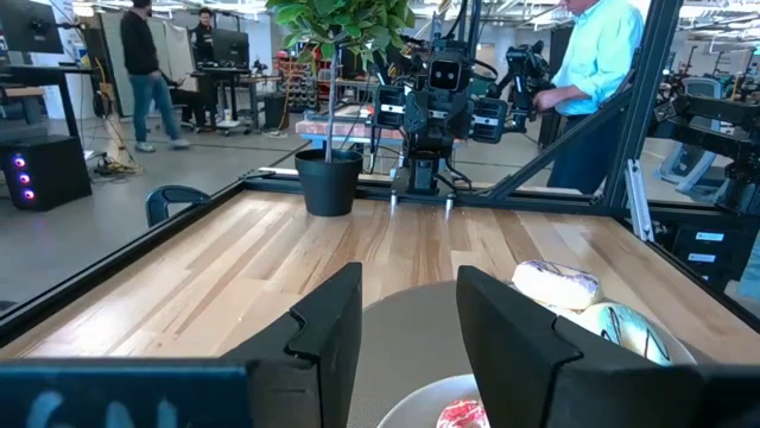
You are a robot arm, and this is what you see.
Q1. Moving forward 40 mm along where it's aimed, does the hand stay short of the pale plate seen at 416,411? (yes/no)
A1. yes

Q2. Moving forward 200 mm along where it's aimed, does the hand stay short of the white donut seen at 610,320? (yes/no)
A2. no

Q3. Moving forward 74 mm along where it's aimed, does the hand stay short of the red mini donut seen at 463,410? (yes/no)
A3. yes

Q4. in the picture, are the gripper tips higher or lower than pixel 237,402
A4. higher

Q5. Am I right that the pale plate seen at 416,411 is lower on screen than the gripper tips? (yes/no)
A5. yes

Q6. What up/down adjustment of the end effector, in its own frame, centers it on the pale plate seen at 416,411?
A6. down by 164 mm

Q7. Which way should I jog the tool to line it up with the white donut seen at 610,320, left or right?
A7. right

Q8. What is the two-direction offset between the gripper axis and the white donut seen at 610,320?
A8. right by 176 mm, down by 130 mm

